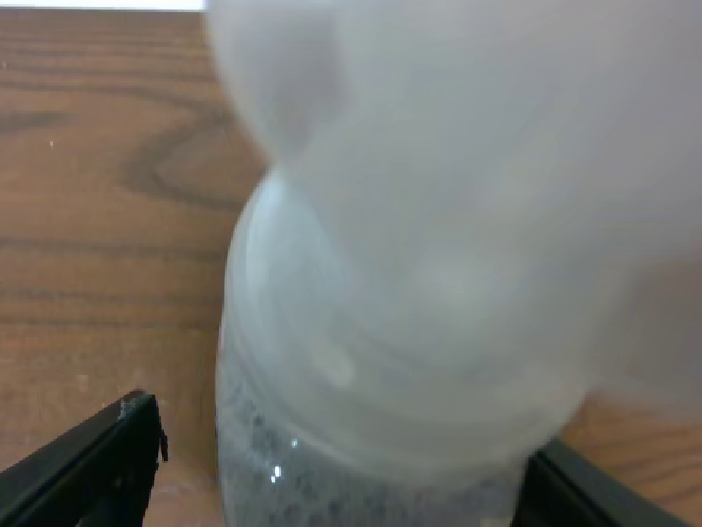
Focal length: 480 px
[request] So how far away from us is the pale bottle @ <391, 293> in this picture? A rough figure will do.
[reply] 16 cm
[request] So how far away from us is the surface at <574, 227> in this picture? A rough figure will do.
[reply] 19 cm
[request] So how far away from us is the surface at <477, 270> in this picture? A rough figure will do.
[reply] 17 cm
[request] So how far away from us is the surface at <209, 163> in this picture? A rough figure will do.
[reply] 19 cm
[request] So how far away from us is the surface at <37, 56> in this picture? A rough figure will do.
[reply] 20 cm
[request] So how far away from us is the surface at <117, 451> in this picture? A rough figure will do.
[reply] 8 cm
